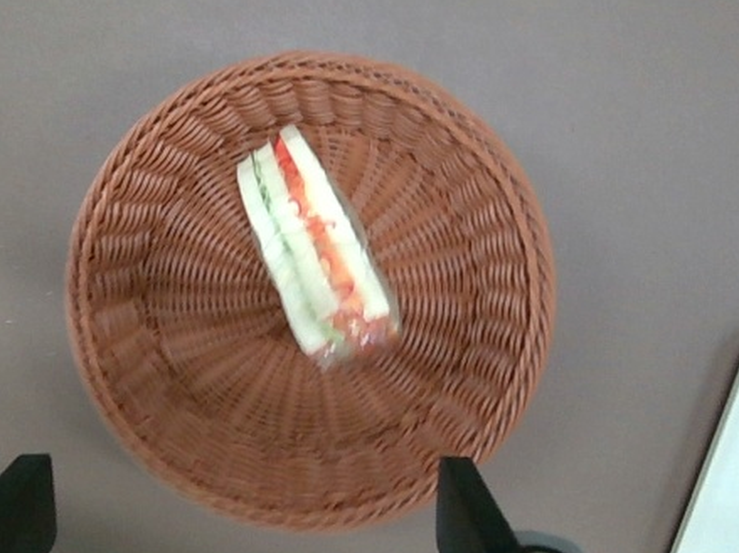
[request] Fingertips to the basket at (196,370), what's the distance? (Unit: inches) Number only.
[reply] 11.3
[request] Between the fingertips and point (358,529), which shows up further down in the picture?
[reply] point (358,529)
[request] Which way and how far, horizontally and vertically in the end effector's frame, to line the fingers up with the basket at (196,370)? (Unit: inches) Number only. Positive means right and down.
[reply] (-2.2, 2.8)
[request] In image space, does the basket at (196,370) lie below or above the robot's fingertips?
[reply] above
